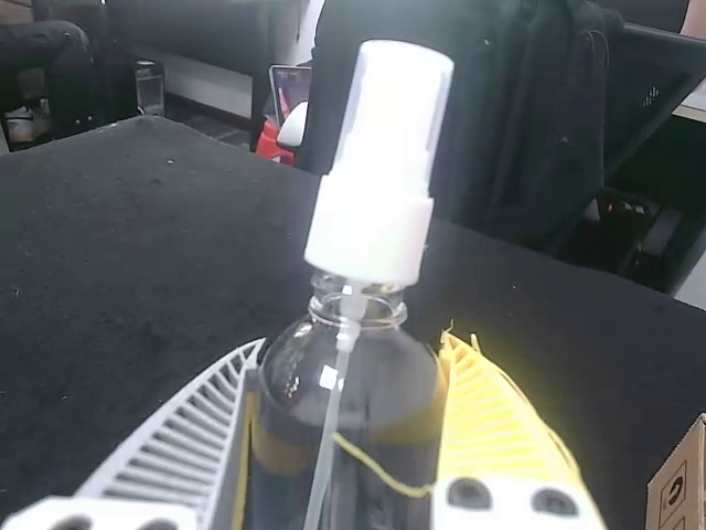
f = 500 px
Out of the spot at pixel (178, 186) and the spot at pixel (516, 337), the one further from the camera is the spot at pixel (178, 186).
The spot at pixel (492, 347) lies at roughly 36.5 cm from the camera.
Of the spot at pixel (474, 181) and the spot at pixel (129, 192), the one with the larger depth is the spot at pixel (474, 181).
